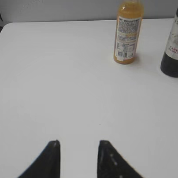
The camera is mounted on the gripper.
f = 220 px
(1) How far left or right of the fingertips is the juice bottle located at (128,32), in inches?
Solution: 3.8 in to the right.
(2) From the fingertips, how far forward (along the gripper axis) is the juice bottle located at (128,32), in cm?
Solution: 32.3 cm.
